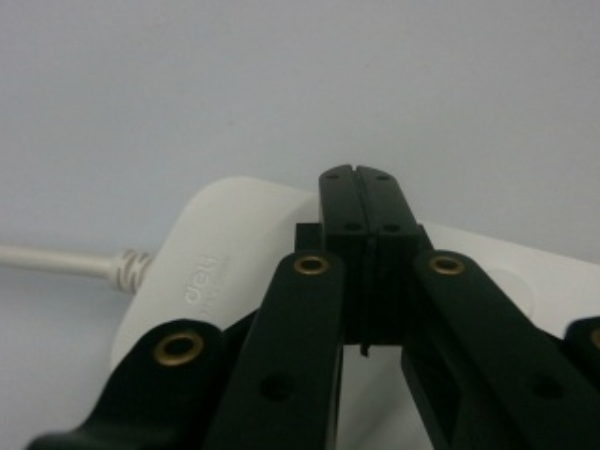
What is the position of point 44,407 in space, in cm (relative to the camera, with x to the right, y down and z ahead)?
(-7.4, 5.3, 12.3)

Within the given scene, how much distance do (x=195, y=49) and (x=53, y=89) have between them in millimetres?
67

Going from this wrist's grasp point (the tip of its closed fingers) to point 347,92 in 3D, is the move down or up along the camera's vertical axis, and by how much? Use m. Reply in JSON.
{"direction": "up", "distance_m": 0.054}

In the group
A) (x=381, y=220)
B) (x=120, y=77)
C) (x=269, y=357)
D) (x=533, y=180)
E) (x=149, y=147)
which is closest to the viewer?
(x=269, y=357)

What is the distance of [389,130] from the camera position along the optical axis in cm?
16.8

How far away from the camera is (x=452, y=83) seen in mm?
179

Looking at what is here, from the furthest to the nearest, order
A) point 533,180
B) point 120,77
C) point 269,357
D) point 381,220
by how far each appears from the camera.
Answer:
1. point 120,77
2. point 533,180
3. point 381,220
4. point 269,357

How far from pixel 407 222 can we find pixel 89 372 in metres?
0.107

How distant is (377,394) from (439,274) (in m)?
0.036

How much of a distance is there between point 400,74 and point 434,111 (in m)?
0.027

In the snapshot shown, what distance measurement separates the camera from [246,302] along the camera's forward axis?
10.4 centimetres

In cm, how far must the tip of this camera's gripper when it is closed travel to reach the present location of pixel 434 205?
5.7

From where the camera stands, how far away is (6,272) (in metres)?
0.146

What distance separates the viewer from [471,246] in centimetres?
10.7

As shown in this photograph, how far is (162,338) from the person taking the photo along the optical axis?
6.3cm

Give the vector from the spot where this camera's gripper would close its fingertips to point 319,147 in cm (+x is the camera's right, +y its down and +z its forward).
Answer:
(-0.4, -2.7, 5.9)

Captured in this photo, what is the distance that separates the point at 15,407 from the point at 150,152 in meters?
0.098

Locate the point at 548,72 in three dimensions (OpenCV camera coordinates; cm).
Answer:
(11.4, -7.1, 17.9)

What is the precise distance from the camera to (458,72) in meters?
0.182

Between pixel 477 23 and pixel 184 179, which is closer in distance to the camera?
pixel 184 179

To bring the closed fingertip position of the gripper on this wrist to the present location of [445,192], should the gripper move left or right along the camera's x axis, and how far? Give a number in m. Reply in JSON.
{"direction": "right", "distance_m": 0.043}

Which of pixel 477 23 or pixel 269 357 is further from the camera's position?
pixel 477 23

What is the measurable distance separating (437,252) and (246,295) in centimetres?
5.0

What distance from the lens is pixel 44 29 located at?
0.711ft

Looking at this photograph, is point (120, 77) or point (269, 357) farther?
point (120, 77)

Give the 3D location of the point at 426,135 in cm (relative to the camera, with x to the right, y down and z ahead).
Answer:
(5.2, -3.7, 16.5)

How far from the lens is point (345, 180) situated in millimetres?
104
